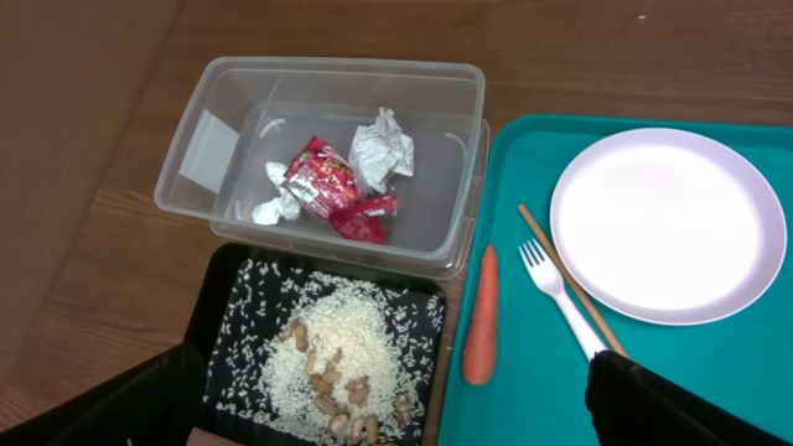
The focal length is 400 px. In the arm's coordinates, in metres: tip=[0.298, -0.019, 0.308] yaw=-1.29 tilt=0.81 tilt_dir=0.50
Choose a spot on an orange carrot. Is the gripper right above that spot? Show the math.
Orange carrot: at (483, 328)
Where the gripper would land: (468, 364)
Gap right in the image ≈ 0.015 m
Gap up in the image ≈ 0.031 m
Image right, in the arm's axes = (cos(yaw), sin(yaw)) = (cos(-1.29), sin(-1.29)) = (0.277, -0.961)
Image up, in the arm's axes = (-sin(yaw), cos(yaw)) = (0.961, 0.277)
Move = gap right × image right + gap up × image up = 0.015 × (0.277, -0.961) + 0.031 × (0.961, 0.277) = (0.034, -0.006) m
Goal = tip + move = (0.298, -0.019) + (0.034, -0.006) = (0.332, -0.025) m
Distance to move = √(0.034² + (-0.006)²) = 0.035 m
Lined up (within 0.02 m)? 0.035 ≥ 0.02, so no
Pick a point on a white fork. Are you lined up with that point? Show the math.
White fork: at (543, 271)
Where the gripper would land: (468, 364)
Gap right in the image ≈ 0.074 m
Gap up in the image ≈ 0.085 m
Image right, in the arm's axes = (cos(yaw), sin(yaw)) = (cos(-1.29), sin(-1.29)) = (0.277, -0.961)
Image up, in the arm's axes = (-sin(yaw), cos(yaw)) = (0.961, 0.277)
Move = gap right × image right + gap up × image up = 0.074 × (0.277, -0.961) + 0.085 × (0.961, 0.277) = (0.102, -0.048) m
Goal = tip + move = (0.298, -0.019) + (0.102, -0.048) = (0.400, -0.067) m
Distance to move = √(0.102² + (-0.048)²) = 0.113 m
Lined up (within 0.02 m)? 0.113 ≥ 0.02, so no
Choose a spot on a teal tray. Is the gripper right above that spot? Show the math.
Teal tray: at (725, 358)
Where the gripper would land: (468, 364)
Gap right in the image ≈ 0.213 m
Gap up in the image ≈ 0.006 m
Image right, in the arm's axes = (cos(yaw), sin(yaw)) = (cos(-1.29), sin(-1.29)) = (0.277, -0.961)
Image up, in the arm's axes = (-sin(yaw), cos(yaw)) = (0.961, 0.277)
Move = gap right × image right + gap up × image up = 0.213 × (0.277, -0.961) + 0.006 × (0.961, 0.277) = (0.065, -0.203) m
Goal = tip + move = (0.298, -0.019) + (0.065, -0.203) = (0.363, -0.222) m
Distance to move = √(0.065² + (-0.203)²) = 0.213 m
Lined up (within 0.02 m)? 0.213 ≥ 0.02, so no
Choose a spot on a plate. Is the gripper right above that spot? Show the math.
Plate: at (670, 231)
Where the gripper would land: (468, 364)
Gap right in the image ≈ 0.191 m
Gap up in the image ≈ 0.119 m
Image right, in the arm's axes = (cos(yaw), sin(yaw)) = (cos(-1.29), sin(-1.29)) = (0.277, -0.961)
Image up, in the arm's axes = (-sin(yaw), cos(yaw)) = (0.961, 0.277)
Move = gap right × image right + gap up × image up = 0.191 × (0.277, -0.961) + 0.119 × (0.961, 0.277) = (0.167, -0.151) m
Goal = tip + move = (0.298, -0.019) + (0.167, -0.151) = (0.465, -0.170) m
Distance to move = √(0.167² + (-0.151)²) = 0.225 m
Lined up (within 0.02 m)? 0.225 ≥ 0.02, so no
